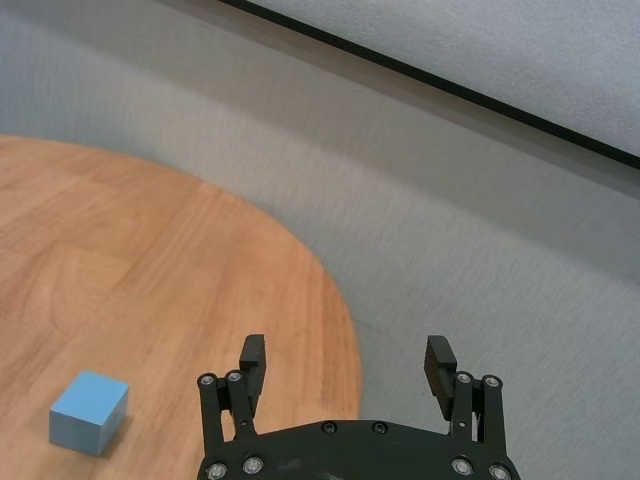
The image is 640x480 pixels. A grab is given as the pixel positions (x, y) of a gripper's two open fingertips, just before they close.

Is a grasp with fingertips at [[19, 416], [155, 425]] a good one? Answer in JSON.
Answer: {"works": true}

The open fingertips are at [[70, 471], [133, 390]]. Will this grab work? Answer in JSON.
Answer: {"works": true}

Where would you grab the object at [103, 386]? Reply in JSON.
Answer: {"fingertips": [[47, 408], [133, 435]]}

